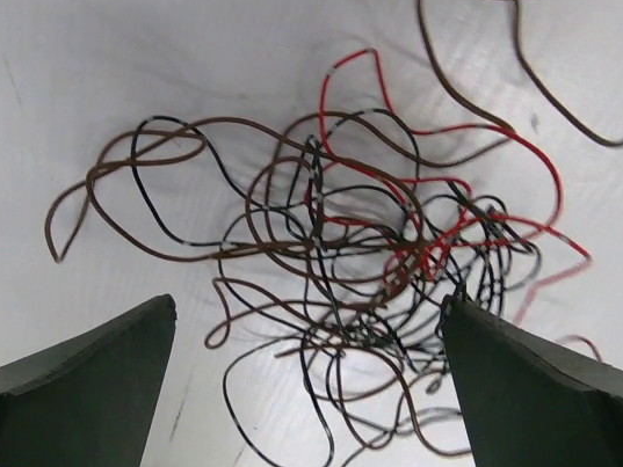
[request] Depth comparison between the spot at pixel (12, 387) and the spot at pixel (369, 407): which is farther? Answer in JSON.
[reply] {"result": "spot at pixel (369, 407)"}
[request] Depth comparison between the spot at pixel (382, 15) and the spot at pixel (485, 428): which is farther? Answer in JSON.
[reply] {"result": "spot at pixel (382, 15)"}
[request] Depth comparison between the spot at pixel (507, 274) and the spot at pixel (225, 22): which is farther? Answer in JSON.
[reply] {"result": "spot at pixel (507, 274)"}
[request] depth of the spot at pixel (70, 226)
Report lengths in mm. Answer in JSON.
[reply] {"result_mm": 190}
[request] What is the Euclidean distance between the spot at pixel (225, 22) and the spot at pixel (507, 274)? Report lengths in mm. Answer in JSON.
[reply] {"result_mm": 148}
[request] How much distance lies between the spot at pixel (485, 428) and the spot at pixel (369, 407), point to point? Report lengths in mm. Answer in JSON.
[reply] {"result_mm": 138}
[request] Please determine how far apart the spot at pixel (12, 387) and the spot at pixel (70, 226) are. Report lengths in mm. Answer in JSON.
[reply] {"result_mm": 134}
